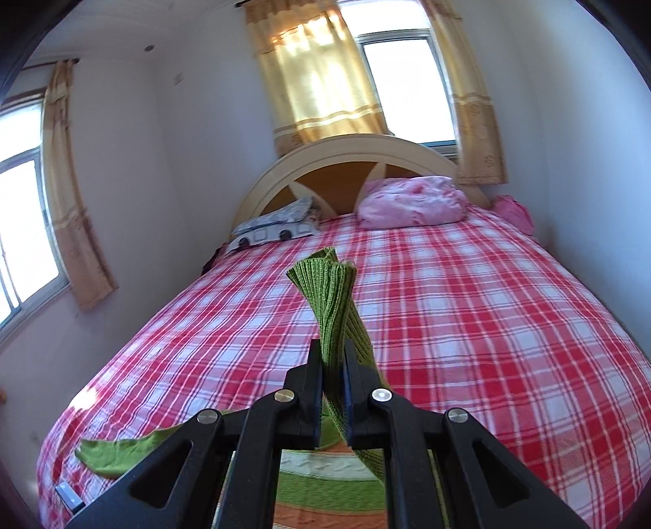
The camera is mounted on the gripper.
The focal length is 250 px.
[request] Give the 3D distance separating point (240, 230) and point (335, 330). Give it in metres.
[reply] About 1.54 m
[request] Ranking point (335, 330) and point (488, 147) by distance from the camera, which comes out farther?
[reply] Point (488, 147)
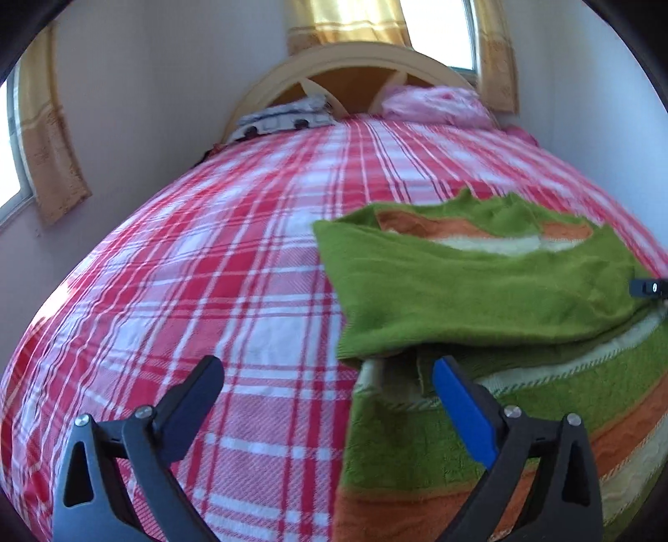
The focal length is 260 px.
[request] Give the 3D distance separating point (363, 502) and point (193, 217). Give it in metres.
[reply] About 0.45 m
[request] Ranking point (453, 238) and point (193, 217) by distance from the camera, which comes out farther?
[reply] Point (193, 217)
